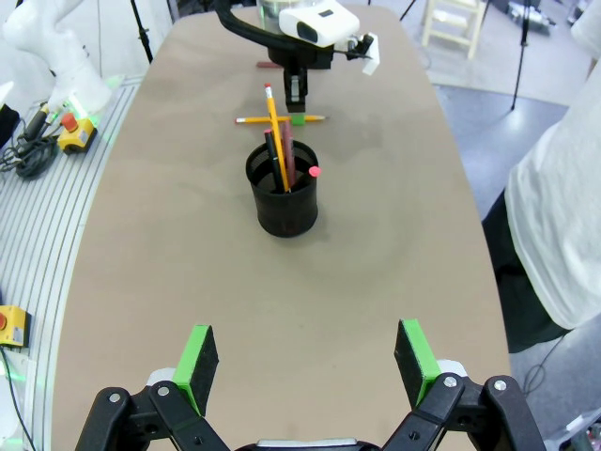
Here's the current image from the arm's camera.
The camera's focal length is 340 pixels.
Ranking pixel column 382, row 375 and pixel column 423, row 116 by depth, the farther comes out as pixel column 423, row 116.
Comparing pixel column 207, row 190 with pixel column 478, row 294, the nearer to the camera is pixel column 478, row 294.
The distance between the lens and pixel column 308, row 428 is 334 millimeters.
